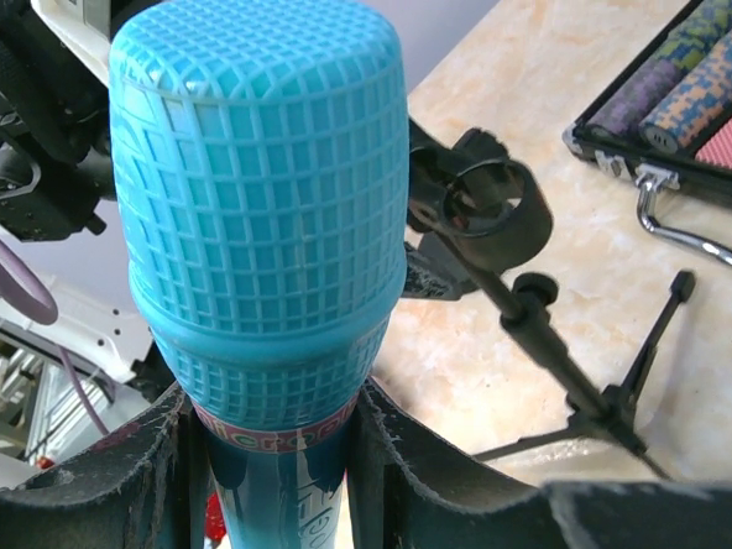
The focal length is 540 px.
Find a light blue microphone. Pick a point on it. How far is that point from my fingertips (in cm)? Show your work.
Where the fingertips would meet: at (281, 374), depth ≈ 14.9 cm
Light blue microphone: at (261, 108), depth ≈ 6.1 cm
Forward = object depth − fingertip depth = 6.1 − 14.9 = -8.8 cm
Right of the fingertips ≈ 0.0 cm
Down from the fingertips ≈ -4.2 cm
Total distance = √(forward² + right² + down²) = √((-8.8)² + 0.0² + (-4.2)²) = 9.8 cm
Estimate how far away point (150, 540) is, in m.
0.07
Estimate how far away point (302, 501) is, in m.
0.12
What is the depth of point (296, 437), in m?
0.10
